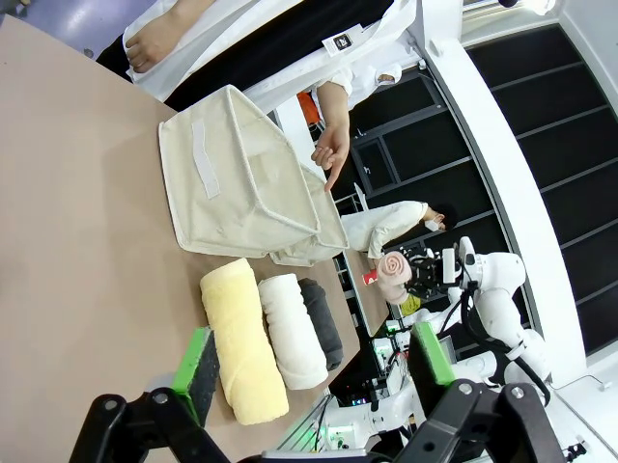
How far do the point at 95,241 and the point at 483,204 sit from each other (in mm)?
4714

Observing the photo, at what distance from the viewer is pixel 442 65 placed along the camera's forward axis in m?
4.348

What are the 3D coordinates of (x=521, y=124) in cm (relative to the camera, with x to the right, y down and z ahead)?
(284.2, -148.8, 387.5)

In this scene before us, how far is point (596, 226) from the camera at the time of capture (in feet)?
11.125

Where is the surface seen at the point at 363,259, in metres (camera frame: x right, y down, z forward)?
(0.459, 0.191, 2.858)

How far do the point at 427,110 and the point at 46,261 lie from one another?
16.154 ft

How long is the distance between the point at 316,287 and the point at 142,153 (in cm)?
47.2

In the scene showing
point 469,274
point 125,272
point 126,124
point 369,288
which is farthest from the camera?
point 369,288

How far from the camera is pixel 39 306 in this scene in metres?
0.234

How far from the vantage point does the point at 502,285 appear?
2.529 ft

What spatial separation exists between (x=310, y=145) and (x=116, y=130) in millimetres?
1419

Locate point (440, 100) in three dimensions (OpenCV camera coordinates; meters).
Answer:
(1.871, -1.917, 4.430)

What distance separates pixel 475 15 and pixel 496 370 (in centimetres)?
475.4

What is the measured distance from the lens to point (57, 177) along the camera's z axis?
29.5 centimetres

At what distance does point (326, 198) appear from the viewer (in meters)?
1.029

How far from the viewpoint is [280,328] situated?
594 mm

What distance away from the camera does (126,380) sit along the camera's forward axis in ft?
0.972

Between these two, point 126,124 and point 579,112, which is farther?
point 579,112

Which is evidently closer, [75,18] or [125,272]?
[125,272]

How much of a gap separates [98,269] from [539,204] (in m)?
4.677

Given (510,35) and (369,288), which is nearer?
(369,288)

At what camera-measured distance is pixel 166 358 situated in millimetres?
363

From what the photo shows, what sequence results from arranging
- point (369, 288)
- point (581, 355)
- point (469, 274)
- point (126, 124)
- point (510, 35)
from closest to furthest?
1. point (126, 124)
2. point (469, 274)
3. point (369, 288)
4. point (581, 355)
5. point (510, 35)
